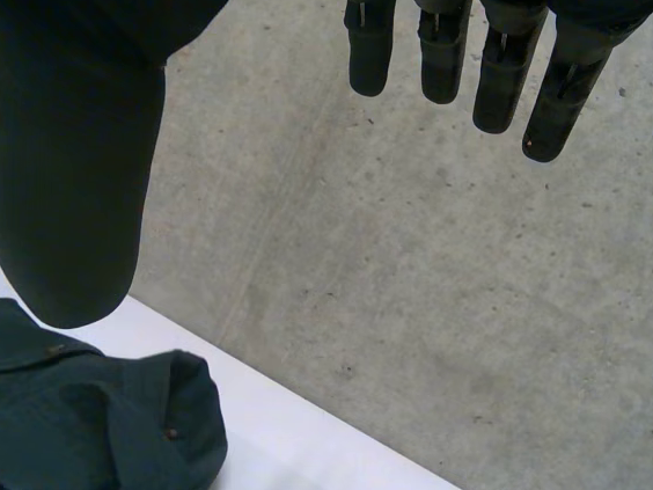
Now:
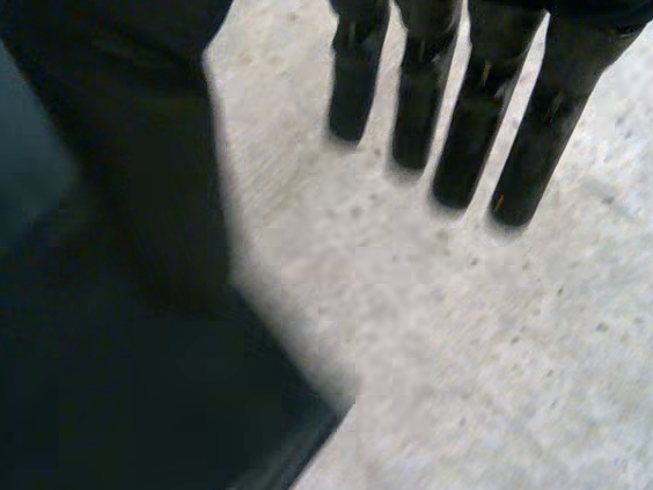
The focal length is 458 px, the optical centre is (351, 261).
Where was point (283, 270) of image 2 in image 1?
[328, 236]
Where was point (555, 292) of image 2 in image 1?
[543, 188]
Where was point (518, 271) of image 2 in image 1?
[508, 181]
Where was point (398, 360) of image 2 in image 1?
[435, 277]
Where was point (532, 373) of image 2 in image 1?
[539, 257]
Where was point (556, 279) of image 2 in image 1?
[541, 178]
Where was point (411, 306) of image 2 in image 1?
[432, 234]
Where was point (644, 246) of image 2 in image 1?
[609, 127]
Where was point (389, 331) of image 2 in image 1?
[421, 258]
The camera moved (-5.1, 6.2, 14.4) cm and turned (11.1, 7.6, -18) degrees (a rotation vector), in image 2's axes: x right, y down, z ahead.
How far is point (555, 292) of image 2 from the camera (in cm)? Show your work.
Same point in image 1: (543, 188)
Lens distortion: small
Corrected for the turn = (543, 188) rotated by (-11.1, -7.6, 18) degrees = (475, 328)
Parallax in x = 475 - 555 = -80 px
Pixels from centre = 475 - 351 = 124 px
Depth = (focal length · move right - pixels from centre · move ahead) / parallax = (458 · (-5.1) - 124 · 14.4) / (-80) = (-2335.8 - 1785.6) / (-80) = -4121.4 / (-80) = 51.5 cm
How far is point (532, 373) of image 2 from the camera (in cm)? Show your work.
Same point in image 1: (539, 257)
Lens distortion: small
Corrected for the turn = (539, 257) rotated by (-11.1, -7.6, 18) degrees = (455, 392)
Parallax in x = 455 - 532 = -77 px
Pixels from centre = 455 - 351 = 104 px
Depth = (focal length · move right - pixels from centre · move ahead) / parallax = (458 · (-5.1) - 104 · 14.4) / (-77) = (-2335.8 - 1497.6) / (-77) = -3833.4 / (-77) = 49.8 cm
